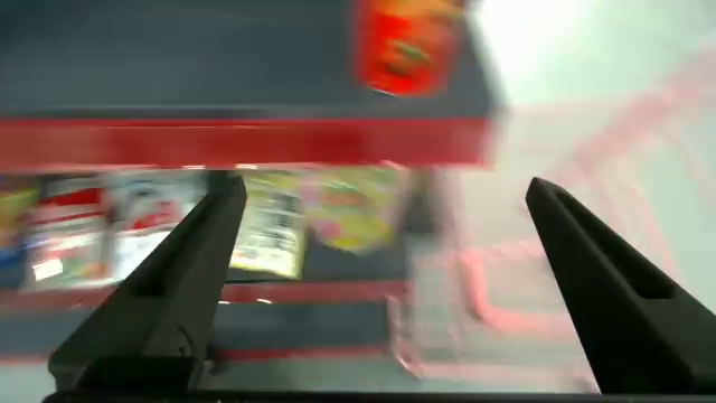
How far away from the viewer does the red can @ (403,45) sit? about 22.9 cm
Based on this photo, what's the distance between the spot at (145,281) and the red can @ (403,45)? about 20.4 cm
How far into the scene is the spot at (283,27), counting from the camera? about 30.2 cm
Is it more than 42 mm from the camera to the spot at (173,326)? yes
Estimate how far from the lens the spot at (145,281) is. about 8.0 cm
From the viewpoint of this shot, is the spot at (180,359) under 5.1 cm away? no
